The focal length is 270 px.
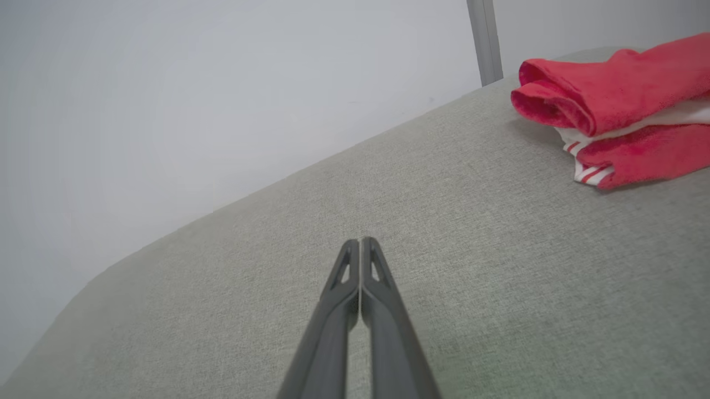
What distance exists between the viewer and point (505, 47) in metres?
0.54

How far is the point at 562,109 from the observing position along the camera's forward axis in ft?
0.64

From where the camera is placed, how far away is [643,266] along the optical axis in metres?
0.14

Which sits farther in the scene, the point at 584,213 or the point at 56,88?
the point at 56,88

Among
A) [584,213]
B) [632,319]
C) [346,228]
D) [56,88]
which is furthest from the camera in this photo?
[56,88]

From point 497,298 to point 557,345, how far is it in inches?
1.37

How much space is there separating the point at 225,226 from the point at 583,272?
1.288ft

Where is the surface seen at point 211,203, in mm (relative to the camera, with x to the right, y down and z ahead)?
(-327, 10, 622)

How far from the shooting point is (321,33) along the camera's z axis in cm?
48.7

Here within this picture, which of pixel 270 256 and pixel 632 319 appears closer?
pixel 632 319

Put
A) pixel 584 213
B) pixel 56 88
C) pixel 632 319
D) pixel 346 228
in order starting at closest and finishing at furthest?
pixel 632 319
pixel 584 213
pixel 346 228
pixel 56 88

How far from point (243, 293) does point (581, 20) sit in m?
0.77

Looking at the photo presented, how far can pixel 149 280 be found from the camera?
380 mm

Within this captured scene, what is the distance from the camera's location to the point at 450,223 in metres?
0.21

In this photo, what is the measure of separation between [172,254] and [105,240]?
384 mm

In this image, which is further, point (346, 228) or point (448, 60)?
point (448, 60)

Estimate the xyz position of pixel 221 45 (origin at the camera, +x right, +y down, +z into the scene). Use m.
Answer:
(-0.229, -0.265, 0.462)

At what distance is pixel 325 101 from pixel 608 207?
488 mm

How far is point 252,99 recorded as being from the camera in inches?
20.73

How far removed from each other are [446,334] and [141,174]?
0.66 meters

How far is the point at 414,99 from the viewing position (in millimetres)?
576

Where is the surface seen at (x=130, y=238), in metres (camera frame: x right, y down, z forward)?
(-0.534, 0.093, 0.637)

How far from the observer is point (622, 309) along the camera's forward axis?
128mm
